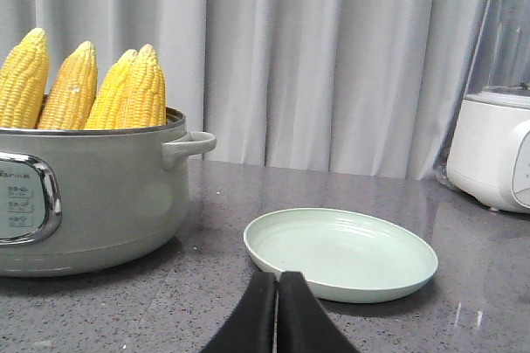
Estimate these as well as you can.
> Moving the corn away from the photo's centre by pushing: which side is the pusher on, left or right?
right
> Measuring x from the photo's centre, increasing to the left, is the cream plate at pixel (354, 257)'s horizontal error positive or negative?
negative
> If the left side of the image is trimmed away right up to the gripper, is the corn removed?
yes
